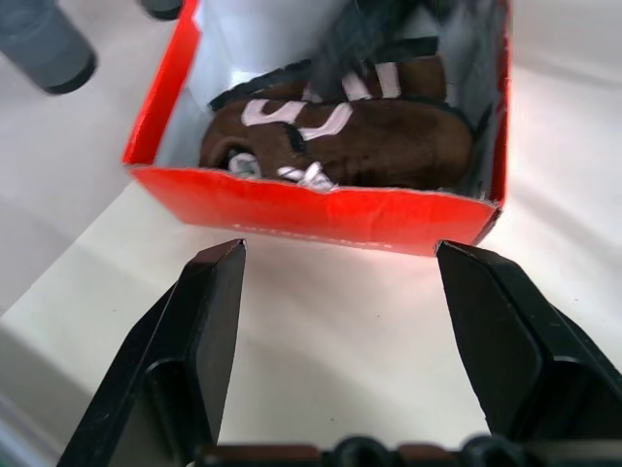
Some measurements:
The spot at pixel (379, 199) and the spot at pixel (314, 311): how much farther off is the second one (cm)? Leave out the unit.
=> 6.7
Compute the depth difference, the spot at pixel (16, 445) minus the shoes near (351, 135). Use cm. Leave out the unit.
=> 3.5
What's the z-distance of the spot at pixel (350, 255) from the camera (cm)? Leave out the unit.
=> 26.0
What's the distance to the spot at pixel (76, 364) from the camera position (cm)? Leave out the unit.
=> 26.1
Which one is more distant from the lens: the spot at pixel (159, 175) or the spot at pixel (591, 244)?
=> spot at pixel (591, 244)
